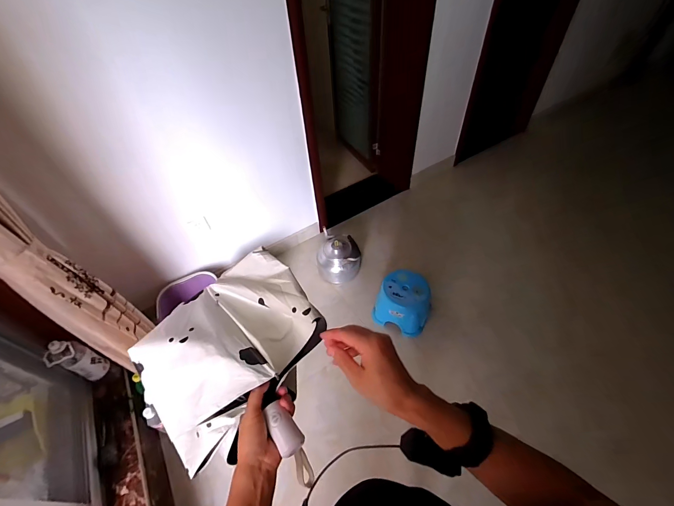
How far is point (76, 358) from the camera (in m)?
1.063
